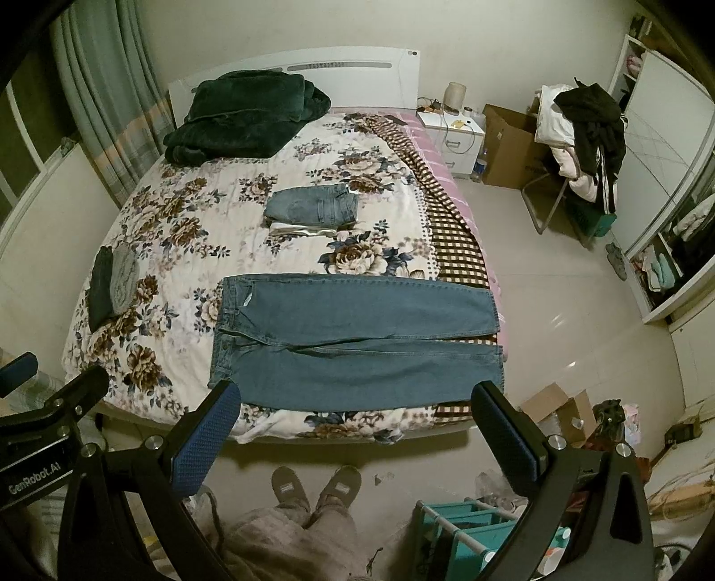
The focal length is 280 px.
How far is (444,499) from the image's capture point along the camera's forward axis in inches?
37.88

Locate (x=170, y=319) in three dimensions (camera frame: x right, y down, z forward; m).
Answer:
(-0.635, 0.052, 0.800)

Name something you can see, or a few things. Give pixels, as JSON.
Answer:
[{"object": "teal rack", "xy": [474, 532]}]

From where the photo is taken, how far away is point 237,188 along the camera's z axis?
1112 millimetres

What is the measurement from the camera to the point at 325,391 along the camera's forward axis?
73.0 centimetres

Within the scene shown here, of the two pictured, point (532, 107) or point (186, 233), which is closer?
point (186, 233)

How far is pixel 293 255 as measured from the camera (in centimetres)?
93.0

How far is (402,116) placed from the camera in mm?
1553

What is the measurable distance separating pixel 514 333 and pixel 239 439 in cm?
140.8

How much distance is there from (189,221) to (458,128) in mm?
1776

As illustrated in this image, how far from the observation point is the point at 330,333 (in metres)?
0.785

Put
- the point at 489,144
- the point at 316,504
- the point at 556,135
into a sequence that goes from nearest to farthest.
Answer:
1. the point at 316,504
2. the point at 556,135
3. the point at 489,144

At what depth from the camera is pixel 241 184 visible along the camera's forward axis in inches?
44.38

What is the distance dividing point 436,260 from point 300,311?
0.477 meters

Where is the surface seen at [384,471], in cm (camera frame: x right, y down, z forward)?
(12.1, 71.6, 103.3)

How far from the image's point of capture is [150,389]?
0.705 meters

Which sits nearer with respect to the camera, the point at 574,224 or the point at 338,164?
the point at 338,164

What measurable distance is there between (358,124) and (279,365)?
1.461 metres
